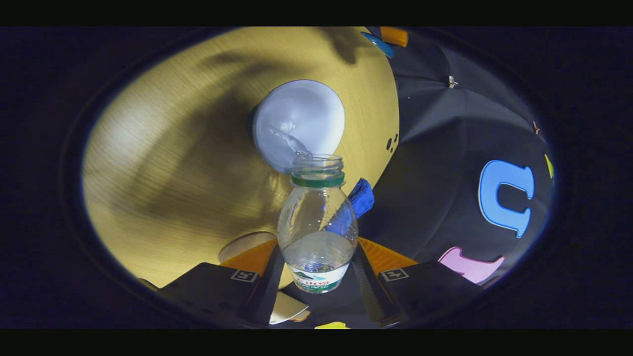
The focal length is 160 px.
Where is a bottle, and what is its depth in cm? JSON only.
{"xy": [317, 226], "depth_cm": 10.4}
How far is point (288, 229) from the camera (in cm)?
10.9
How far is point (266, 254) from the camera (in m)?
0.113
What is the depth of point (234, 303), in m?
0.049
